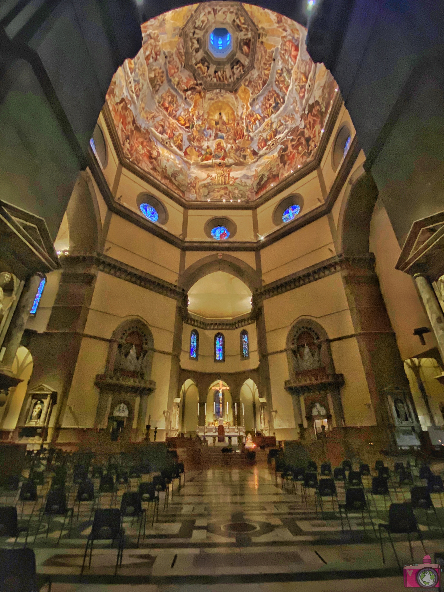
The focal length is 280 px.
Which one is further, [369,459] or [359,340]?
[359,340]

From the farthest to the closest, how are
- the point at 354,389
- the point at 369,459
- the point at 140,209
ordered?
the point at 140,209, the point at 354,389, the point at 369,459

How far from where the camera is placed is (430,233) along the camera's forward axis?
6.05 metres

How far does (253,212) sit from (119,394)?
16.6 metres

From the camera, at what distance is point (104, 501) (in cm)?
628

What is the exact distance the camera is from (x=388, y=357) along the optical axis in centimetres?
1388

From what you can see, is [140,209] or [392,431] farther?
[140,209]

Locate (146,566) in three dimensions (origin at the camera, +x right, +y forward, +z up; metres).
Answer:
(-0.87, 3.23, -3.13)

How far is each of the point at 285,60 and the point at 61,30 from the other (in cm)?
1978

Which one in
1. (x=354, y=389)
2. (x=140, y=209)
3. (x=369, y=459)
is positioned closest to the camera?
(x=369, y=459)

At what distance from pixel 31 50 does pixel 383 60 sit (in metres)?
8.37

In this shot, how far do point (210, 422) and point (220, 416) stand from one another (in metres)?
1.71

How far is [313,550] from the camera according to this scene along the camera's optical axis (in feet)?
11.8

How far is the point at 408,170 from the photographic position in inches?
272

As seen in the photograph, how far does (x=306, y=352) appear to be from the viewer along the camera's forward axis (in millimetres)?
16094

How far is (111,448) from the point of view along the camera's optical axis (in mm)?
12391

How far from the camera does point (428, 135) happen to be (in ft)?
20.4

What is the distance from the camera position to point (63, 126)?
7648 mm

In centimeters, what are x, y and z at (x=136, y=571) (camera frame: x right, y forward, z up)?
(-95, 312, -308)

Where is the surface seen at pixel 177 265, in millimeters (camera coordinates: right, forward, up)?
(-3348, 20891, 2295)

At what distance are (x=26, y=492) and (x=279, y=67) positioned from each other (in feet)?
91.4

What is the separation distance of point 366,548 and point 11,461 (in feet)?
26.5

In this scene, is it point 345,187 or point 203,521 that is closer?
point 203,521
